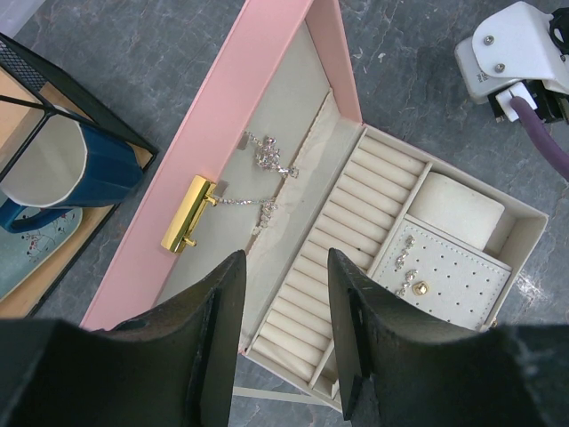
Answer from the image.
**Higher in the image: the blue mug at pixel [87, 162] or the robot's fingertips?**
The blue mug at pixel [87, 162] is higher in the image.

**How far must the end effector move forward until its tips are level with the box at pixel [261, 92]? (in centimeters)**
4.4 cm from the fingertips.

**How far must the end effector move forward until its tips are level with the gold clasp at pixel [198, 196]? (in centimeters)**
1.1 cm from the fingertips.

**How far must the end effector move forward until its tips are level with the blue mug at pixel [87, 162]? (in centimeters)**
12.5 cm from the fingertips.

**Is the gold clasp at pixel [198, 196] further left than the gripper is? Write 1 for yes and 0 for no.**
1

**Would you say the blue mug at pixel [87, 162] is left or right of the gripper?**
Pretty sure it's left.

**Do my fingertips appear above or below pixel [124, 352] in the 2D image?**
In the 2D image, the fingertips are above pixel [124, 352].

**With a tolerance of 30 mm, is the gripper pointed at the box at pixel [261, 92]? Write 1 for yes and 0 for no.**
0

